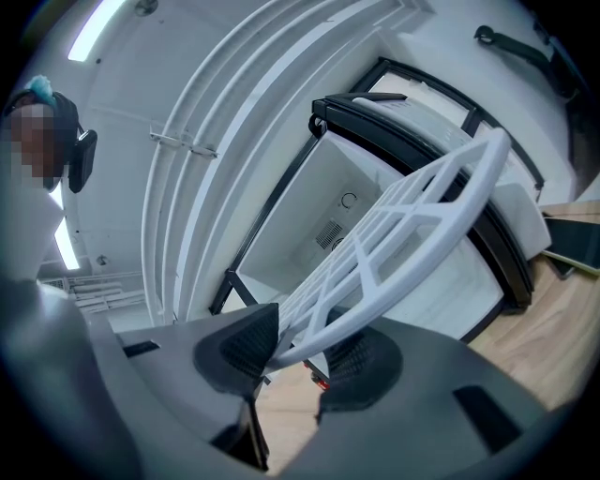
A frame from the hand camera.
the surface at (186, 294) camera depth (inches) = 56.2
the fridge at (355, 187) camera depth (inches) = 14.6
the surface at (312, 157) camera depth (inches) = 8.9
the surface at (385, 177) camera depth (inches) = 7.5
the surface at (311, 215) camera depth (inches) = 15.4
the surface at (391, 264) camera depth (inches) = 13.6
